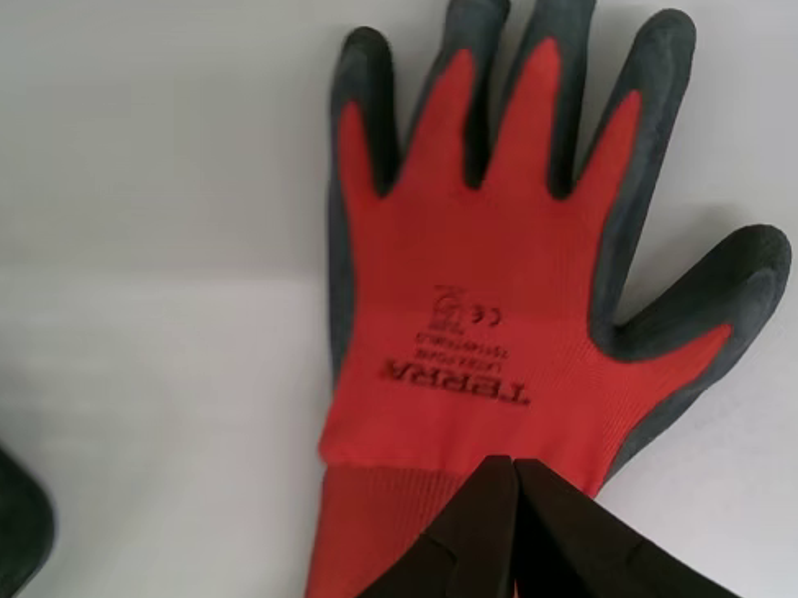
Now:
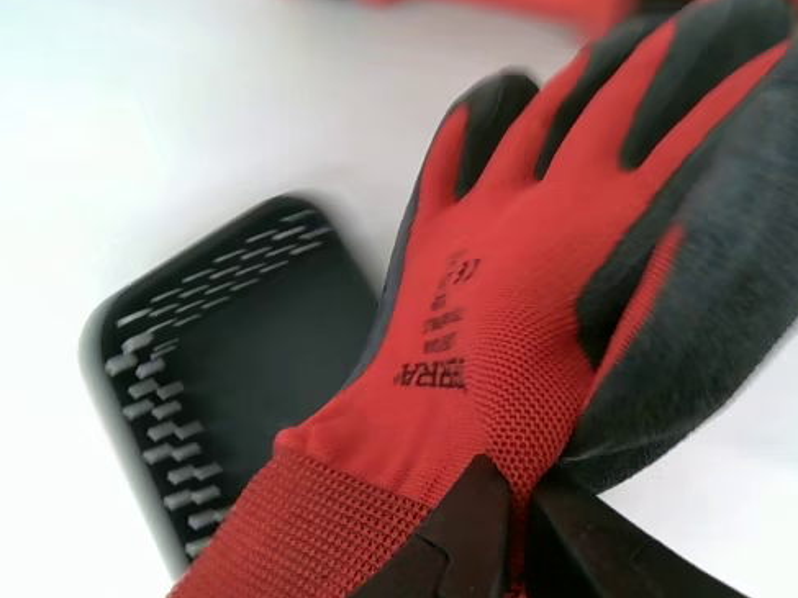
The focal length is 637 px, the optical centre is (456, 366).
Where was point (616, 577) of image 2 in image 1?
on the gripper
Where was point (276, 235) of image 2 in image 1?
out of view
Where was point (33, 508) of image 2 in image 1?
out of view
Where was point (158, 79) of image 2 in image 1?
out of view
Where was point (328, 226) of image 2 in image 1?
out of view
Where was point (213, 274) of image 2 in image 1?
out of view
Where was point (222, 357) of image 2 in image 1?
out of view
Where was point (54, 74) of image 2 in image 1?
out of view
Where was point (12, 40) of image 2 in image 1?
out of view
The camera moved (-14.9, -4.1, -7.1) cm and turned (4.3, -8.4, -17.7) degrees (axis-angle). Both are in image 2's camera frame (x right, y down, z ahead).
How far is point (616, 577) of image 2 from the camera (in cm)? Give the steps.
Match in image 1: it moves with the camera, so can't triangulate
Depth: about 6.4 cm
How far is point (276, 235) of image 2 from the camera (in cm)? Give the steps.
Match in image 1: out of view, so can't triangulate
Depth: about 31.9 cm
